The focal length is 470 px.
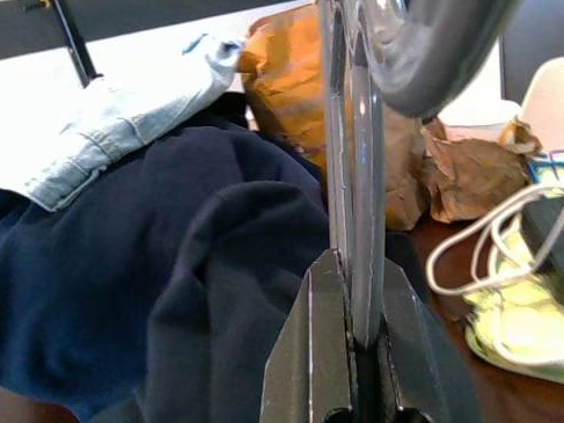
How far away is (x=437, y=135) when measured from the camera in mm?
532

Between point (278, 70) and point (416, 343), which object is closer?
point (416, 343)

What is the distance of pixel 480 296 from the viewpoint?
1.185ft

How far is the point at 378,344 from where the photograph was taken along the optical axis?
7.3 centimetres

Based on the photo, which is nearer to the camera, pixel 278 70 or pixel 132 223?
pixel 132 223

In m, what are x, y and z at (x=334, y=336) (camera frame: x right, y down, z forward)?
(0.008, 0.019, 0.072)

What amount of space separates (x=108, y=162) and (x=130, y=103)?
78mm

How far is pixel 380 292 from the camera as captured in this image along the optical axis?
0.240 ft

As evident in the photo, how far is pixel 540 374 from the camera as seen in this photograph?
298 millimetres

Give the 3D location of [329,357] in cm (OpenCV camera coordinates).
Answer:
(0.7, 2.1, 6.9)

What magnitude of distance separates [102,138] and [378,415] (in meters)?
0.389

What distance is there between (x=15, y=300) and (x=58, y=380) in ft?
0.221

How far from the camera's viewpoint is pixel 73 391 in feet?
1.213

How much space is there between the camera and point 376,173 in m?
0.066

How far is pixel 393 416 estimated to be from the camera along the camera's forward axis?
0.210 feet

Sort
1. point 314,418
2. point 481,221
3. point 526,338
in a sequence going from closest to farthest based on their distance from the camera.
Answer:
point 314,418 < point 526,338 < point 481,221

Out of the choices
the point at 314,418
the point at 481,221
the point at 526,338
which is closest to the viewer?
the point at 314,418

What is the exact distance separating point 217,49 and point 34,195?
0.255 m

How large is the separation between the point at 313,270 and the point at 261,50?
18.23 inches

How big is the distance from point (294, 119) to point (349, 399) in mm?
454

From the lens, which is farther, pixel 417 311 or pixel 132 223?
pixel 132 223

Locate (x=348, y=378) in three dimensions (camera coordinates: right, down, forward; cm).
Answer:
(0.9, 2.3, 6.6)

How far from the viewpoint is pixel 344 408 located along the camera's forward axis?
63 mm
